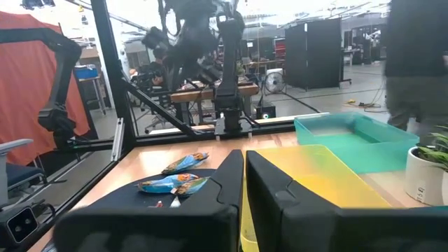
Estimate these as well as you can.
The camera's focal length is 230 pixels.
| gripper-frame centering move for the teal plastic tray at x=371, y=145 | 28.4 centimeters right and 14.2 centimeters down. |
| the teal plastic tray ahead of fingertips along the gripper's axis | 31.4 centimeters. |
